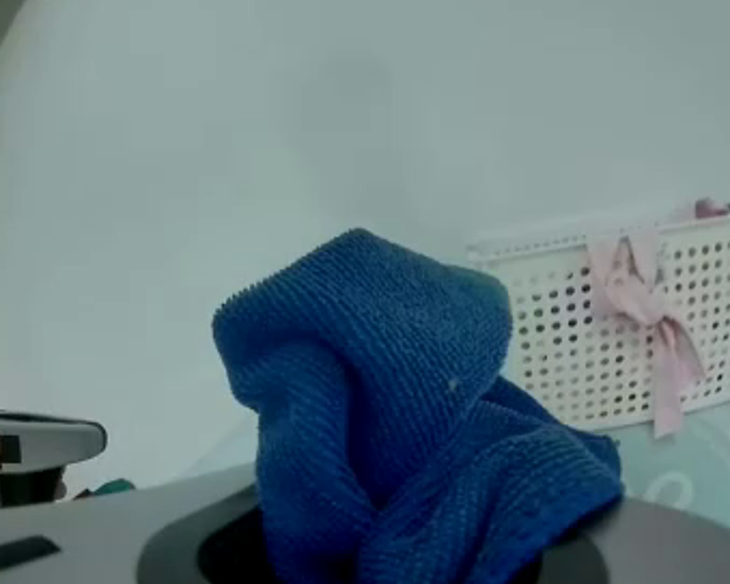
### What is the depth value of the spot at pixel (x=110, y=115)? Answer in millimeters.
About 675 mm from the camera.

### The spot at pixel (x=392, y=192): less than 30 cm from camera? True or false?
false

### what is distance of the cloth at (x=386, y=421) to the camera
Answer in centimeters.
Roughly 6.9 cm.

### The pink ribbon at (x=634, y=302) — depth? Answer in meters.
It's 0.224 m away.

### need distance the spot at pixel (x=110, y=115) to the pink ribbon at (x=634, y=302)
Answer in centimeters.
111.4 cm or so.

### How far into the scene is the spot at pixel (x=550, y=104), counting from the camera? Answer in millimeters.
I'd say 420 mm.

